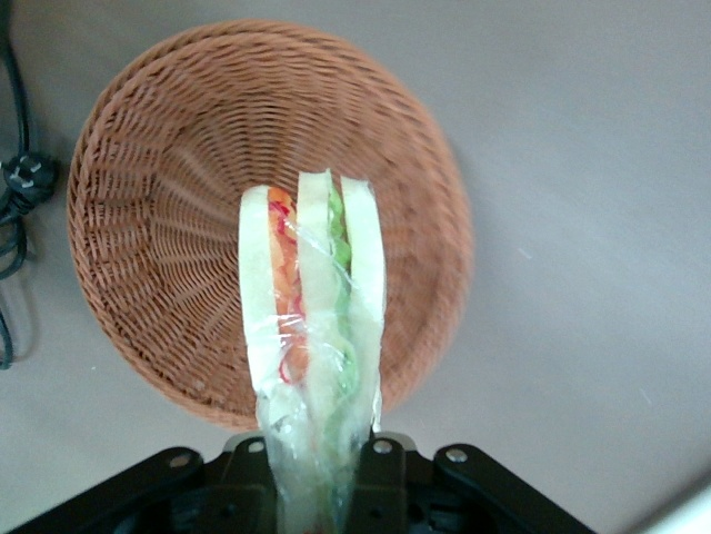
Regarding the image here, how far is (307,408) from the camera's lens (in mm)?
116

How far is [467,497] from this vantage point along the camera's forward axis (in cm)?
9.7

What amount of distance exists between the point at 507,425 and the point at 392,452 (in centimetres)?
28.7

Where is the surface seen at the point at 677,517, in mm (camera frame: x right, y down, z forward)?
(265, 204, 359)

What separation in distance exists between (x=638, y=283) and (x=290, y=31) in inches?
11.71

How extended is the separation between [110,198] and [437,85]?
0.258 m

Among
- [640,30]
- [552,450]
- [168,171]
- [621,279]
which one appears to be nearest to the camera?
[640,30]

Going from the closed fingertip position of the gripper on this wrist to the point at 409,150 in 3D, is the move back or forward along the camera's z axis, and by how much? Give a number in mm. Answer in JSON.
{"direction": "forward", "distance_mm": 111}

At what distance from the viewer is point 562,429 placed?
0.357 metres

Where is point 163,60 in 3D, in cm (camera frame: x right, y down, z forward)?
(-12.5, -13.6, 27.5)

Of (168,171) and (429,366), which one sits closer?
(429,366)

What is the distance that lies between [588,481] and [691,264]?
0.198 metres

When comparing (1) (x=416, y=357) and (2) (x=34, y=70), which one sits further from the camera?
(2) (x=34, y=70)

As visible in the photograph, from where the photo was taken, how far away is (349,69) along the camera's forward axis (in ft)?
0.840

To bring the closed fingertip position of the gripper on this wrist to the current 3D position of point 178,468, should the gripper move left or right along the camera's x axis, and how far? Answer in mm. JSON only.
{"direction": "left", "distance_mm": 32}

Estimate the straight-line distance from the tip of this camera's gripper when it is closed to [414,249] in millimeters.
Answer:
176

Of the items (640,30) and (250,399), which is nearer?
(640,30)

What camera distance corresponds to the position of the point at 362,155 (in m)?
0.310

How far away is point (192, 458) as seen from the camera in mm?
111

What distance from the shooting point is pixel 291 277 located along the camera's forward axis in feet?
0.410

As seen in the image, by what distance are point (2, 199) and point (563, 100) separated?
1.501 feet

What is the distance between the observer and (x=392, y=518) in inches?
3.28

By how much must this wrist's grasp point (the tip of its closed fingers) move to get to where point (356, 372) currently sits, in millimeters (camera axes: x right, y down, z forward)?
(11, -25, -43)

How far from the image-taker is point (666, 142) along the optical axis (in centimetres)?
29.1

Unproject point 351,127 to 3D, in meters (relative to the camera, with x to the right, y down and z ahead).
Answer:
(-0.005, -0.104, 0.307)

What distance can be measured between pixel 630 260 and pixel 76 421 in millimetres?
533

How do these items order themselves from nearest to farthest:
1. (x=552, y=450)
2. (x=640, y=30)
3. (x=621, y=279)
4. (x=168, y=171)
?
(x=640, y=30)
(x=621, y=279)
(x=168, y=171)
(x=552, y=450)
